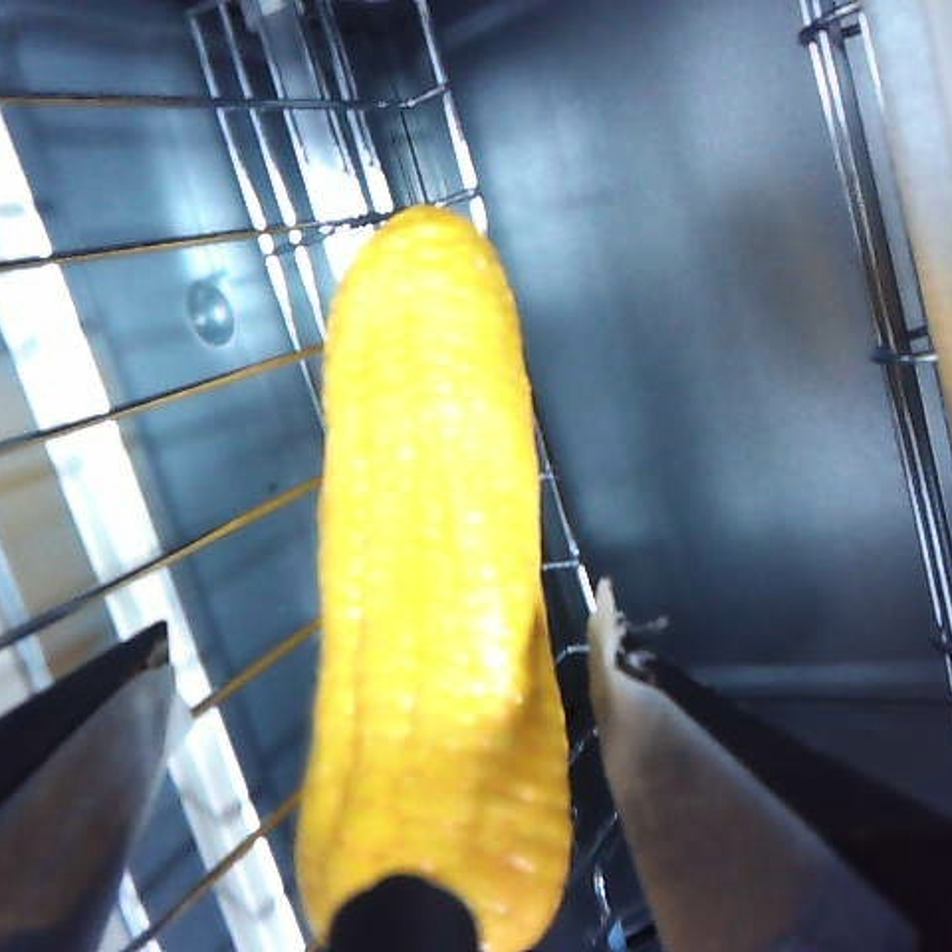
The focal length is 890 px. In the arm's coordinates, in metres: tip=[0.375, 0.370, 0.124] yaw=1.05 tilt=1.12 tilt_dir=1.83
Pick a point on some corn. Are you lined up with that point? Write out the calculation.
Corn: pixel (435, 595)
Going straight down, the gripper lands at: (374, 646)
Gap right in the picture: about 0.006 m
Gap up in the picture: about 0.007 m
Picture right, in the arm's axes = (cos(yaw), sin(yaw)) = (cos(1.05), sin(1.05)) = (0.498, 0.867)
Picture up, in the arm's axes = (-sin(yaw), cos(yaw)) = (-0.867, 0.498)
Move = gap right * picture right + gap up * picture up = 0.006 * (0.498, 0.867) + 0.007 * (-0.867, 0.498) = (-0.003, 0.009) m
New position = tip + move = (0.375, 0.370) + (-0.003, 0.009) = (0.372, 0.379) m
Distance to move = sqrt((-0.003)^2 + 0.009^2) = 0.009 m
Lined up (within 0.02 m)? 0.009 < 0.02, so yes
